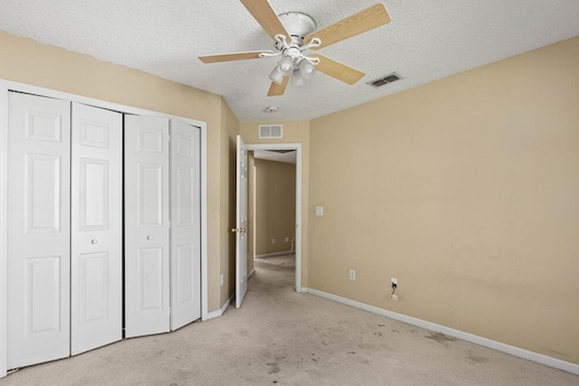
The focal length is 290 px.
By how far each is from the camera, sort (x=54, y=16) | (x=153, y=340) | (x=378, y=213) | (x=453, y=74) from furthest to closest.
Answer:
(x=378, y=213) → (x=453, y=74) → (x=153, y=340) → (x=54, y=16)

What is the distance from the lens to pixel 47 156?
2197 mm

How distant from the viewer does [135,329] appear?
2591 mm

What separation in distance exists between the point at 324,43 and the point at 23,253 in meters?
2.61

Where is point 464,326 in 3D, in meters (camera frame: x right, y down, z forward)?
(1.65, 1.27, 2.82)

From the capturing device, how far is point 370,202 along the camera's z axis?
365 centimetres

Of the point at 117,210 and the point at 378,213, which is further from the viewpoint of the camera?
the point at 378,213

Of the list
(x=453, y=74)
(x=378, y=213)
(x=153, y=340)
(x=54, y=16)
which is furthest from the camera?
(x=378, y=213)

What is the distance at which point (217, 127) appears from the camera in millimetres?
3299

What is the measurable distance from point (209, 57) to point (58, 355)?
2540mm

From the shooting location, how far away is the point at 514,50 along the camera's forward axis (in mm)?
2592

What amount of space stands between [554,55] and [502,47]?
38 centimetres

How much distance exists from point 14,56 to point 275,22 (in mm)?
2027

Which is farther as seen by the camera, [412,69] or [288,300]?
[288,300]

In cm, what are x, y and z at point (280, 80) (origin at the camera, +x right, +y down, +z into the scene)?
(-7, -80, 212)

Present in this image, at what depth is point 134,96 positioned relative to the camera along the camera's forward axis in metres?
2.72

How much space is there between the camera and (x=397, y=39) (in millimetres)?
2363

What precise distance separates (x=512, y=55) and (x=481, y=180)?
1.08 m

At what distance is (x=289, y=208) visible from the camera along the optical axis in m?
7.76

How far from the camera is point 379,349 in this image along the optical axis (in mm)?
2539

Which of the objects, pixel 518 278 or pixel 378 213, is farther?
pixel 378 213

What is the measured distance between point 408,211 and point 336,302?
1.53m

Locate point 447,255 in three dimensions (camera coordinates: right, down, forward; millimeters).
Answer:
(1558, 629, 2989)
